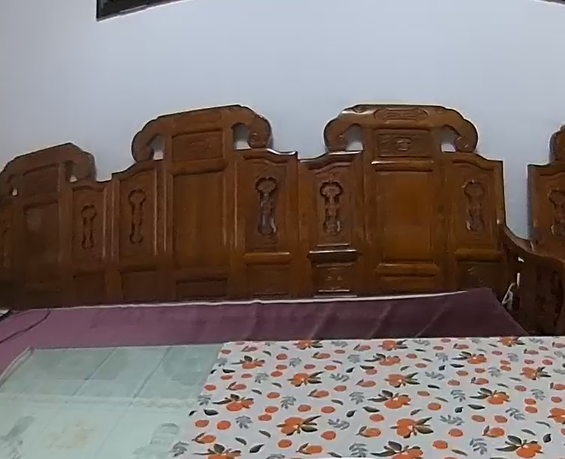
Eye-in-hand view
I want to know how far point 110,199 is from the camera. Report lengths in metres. 1.71 m
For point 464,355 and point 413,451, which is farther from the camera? point 464,355
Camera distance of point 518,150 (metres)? 1.51 m
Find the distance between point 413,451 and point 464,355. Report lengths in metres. 0.31 m
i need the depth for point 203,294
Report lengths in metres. 1.61 m
